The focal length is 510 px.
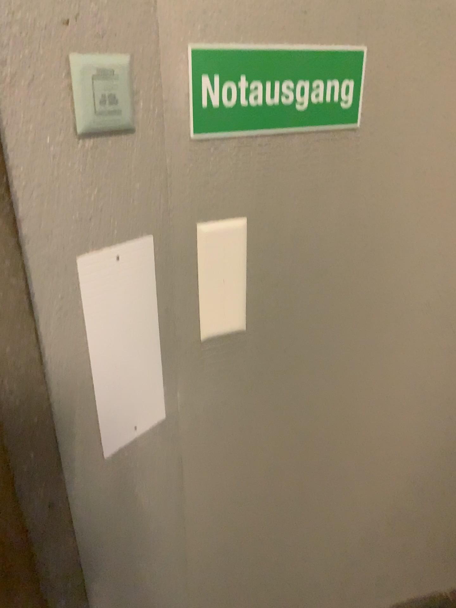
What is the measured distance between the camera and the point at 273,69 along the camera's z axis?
736 millimetres

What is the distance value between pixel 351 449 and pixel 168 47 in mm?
937

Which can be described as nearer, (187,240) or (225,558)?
(187,240)

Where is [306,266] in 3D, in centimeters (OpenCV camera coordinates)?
(14, -6, 92)

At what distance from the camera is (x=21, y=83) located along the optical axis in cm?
53

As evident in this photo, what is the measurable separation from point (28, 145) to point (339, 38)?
499 mm

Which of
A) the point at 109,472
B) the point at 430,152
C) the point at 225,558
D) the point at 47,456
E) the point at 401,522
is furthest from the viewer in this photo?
the point at 401,522

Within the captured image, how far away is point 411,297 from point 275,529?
2.04ft

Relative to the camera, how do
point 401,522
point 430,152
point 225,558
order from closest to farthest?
point 430,152, point 225,558, point 401,522

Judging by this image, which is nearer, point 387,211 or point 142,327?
point 142,327

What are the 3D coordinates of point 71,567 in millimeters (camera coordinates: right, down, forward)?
(-234, 407, 761)

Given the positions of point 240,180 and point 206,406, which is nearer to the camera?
point 240,180

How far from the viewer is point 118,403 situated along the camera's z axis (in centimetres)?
79

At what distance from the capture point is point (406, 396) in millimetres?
1178

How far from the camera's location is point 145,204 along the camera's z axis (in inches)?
28.0

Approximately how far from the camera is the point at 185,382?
2.93 ft

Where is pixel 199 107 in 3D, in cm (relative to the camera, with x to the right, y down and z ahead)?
(-4, -27, 71)

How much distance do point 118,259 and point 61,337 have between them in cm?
13

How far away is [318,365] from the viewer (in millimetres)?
1031

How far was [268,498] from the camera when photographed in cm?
114

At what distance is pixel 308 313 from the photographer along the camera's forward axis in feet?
3.16

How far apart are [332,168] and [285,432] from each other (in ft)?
1.79

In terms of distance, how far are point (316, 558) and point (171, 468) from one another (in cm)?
62
